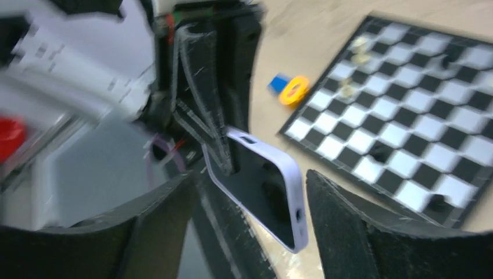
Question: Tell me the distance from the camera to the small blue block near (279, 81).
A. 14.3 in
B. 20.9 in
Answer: B.

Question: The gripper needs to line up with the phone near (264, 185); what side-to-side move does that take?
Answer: Right by 0.4 in.

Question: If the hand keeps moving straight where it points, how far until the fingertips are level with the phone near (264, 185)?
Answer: 0.7 in.

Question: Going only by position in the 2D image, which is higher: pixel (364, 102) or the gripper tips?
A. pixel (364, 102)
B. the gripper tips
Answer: A.

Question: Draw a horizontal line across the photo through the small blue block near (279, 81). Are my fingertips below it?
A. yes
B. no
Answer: A.

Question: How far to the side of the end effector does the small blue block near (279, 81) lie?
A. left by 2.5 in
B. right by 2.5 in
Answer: B.

